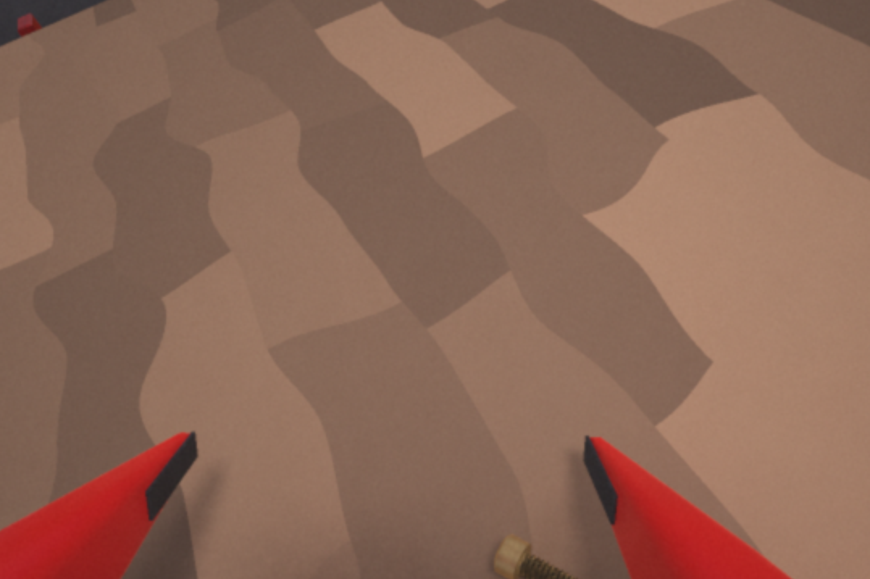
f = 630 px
Is the gap between the fingertips and the surface at (688, 307) smaller than 4.6 cm? Return JSON. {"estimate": false}
The surface at (20, 54) on the left side of the tool? Return JSON. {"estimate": true}
Which way is the surface at (44, 268), left or right of the gripper jaws? Return JSON. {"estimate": "left"}
How far must you still advance to be level with the surface at (44, 268), in cm? Return JSON. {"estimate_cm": 12.2}
